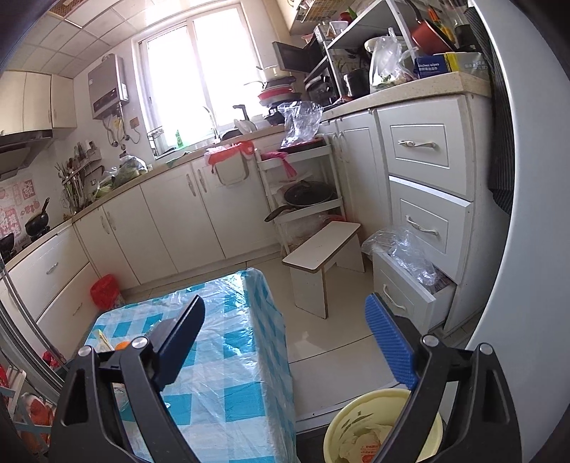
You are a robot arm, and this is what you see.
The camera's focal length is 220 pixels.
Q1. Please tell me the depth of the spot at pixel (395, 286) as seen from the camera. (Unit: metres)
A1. It's 0.603 m away.

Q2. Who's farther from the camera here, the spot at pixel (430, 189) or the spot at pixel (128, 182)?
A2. My answer is the spot at pixel (128, 182).

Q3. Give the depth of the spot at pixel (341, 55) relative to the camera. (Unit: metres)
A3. Somewhere near 0.892 m.

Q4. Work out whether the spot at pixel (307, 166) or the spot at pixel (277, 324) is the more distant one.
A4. The spot at pixel (307, 166) is farther.

